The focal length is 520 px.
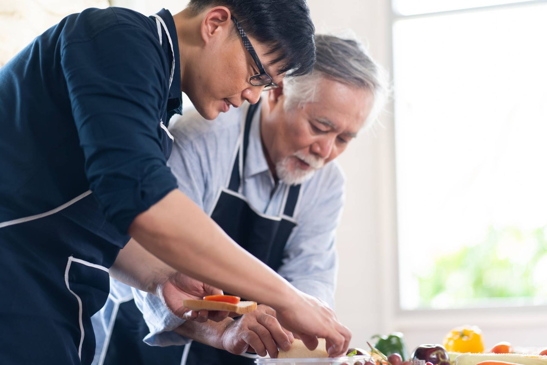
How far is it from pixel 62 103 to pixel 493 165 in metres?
2.91

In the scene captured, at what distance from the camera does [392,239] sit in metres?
3.10

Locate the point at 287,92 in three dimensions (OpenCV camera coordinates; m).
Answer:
(0.04, -0.29, 1.68)

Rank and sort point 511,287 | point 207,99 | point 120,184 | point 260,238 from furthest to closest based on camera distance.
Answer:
1. point 511,287
2. point 260,238
3. point 207,99
4. point 120,184

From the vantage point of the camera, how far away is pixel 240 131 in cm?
167

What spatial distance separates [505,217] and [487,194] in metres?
0.17

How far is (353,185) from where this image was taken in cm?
308

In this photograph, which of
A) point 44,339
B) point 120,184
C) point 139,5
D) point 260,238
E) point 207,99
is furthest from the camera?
point 139,5

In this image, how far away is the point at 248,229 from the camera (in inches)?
65.6

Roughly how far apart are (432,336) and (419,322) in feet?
0.35

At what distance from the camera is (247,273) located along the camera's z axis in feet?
2.32

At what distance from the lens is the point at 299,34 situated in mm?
986

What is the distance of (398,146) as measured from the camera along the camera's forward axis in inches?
127

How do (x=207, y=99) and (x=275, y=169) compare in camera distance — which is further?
(x=275, y=169)

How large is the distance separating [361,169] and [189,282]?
2.08 metres

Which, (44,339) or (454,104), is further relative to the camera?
(454,104)

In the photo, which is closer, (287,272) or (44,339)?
(44,339)

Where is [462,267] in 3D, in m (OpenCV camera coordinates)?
(1.20, 0.54, 3.29)

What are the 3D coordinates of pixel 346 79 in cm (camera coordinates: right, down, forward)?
(23, -32, 162)

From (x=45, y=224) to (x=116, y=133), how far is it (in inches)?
11.3

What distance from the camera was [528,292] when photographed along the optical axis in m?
3.14

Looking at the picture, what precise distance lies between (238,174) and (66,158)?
2.72 feet

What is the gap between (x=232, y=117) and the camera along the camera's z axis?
1658 mm
